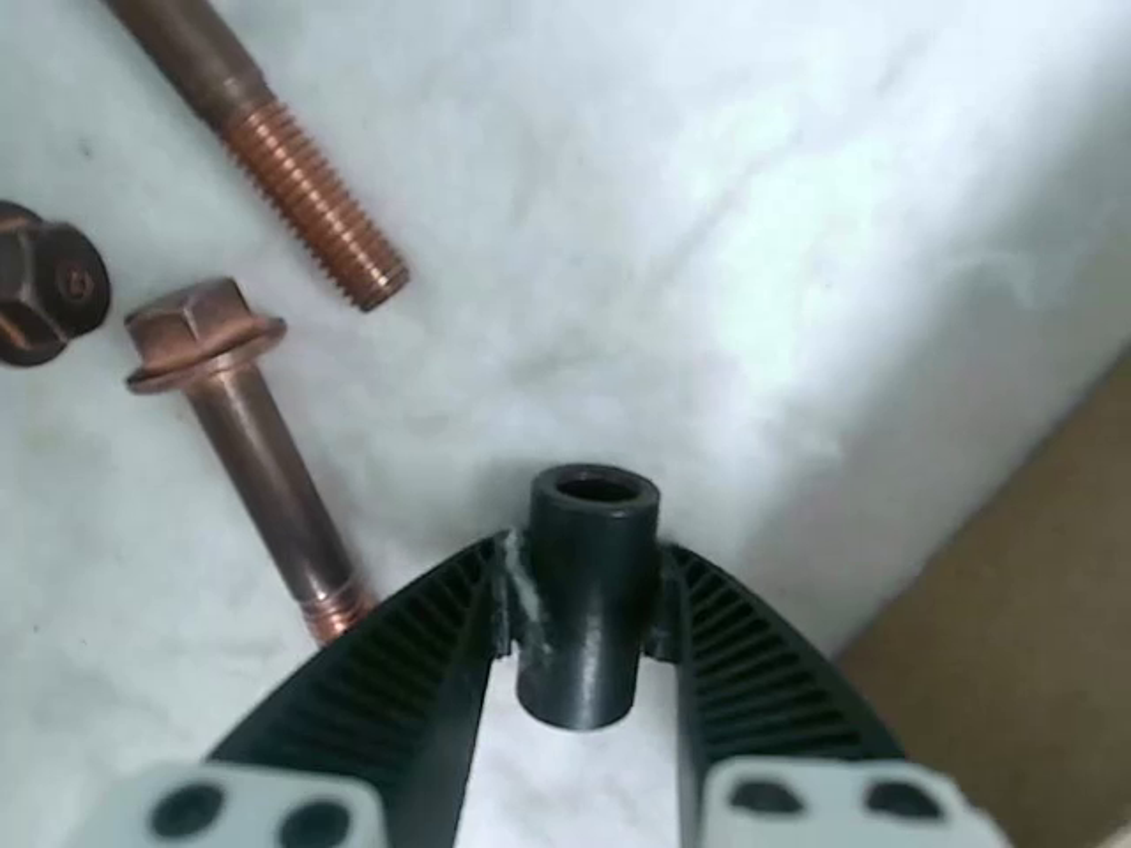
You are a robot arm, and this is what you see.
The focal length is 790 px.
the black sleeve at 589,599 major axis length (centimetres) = 4
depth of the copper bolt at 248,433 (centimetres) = 12
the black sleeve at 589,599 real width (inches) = 1
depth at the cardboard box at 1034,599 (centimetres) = 12
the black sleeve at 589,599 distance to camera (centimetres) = 12
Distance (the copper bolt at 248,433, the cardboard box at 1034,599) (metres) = 0.12
